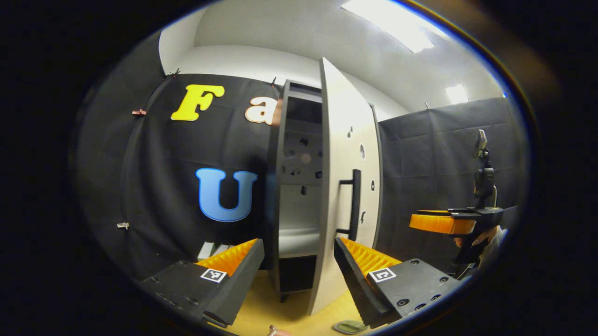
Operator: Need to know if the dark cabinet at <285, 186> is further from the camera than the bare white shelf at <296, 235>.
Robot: Yep
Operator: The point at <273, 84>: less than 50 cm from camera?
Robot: Nope
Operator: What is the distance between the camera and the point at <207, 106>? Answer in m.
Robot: 0.683 m
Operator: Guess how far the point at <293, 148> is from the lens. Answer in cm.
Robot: 74.5 cm
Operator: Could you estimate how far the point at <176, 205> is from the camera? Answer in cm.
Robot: 56.9 cm
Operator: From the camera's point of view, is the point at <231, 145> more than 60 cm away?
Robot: Yep
